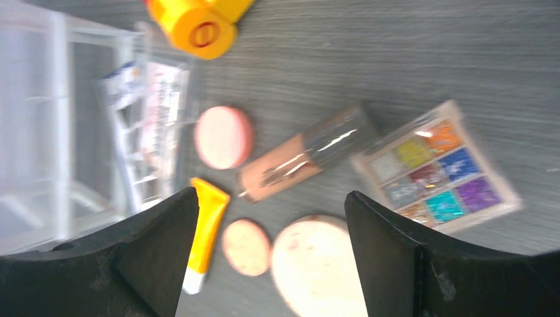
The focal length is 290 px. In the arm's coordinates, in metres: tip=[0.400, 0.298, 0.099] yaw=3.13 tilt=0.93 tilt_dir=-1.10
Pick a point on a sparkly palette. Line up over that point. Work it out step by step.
Sparkly palette: pixel (434, 179)
Spot straight below the gripper: (329, 178)
Error right in the picture ≈ 0.072 m
Error up in the picture ≈ 0.005 m
Picture right, in the arm's axes = (cos(yaw), sin(yaw)) = (cos(3.13), sin(3.13)) = (-1.000, 0.012)
Picture up, in the arm's axes = (-sin(yaw), cos(yaw)) = (-0.012, -1.000)
Move = error right * picture right + error up * picture up = 0.072 * (-1.000, 0.012) + 0.005 * (-0.012, -1.000) = (-0.072, -0.004) m
Goal = tip + move = (0.400, 0.298) + (-0.072, -0.004) = (0.328, 0.294) m
Length of the move = sqrt((-0.072)^2 + (-0.004)^2) = 0.072 m
Lined up to begin with (within 0.02 m)? 0.072 >= 0.02, so no
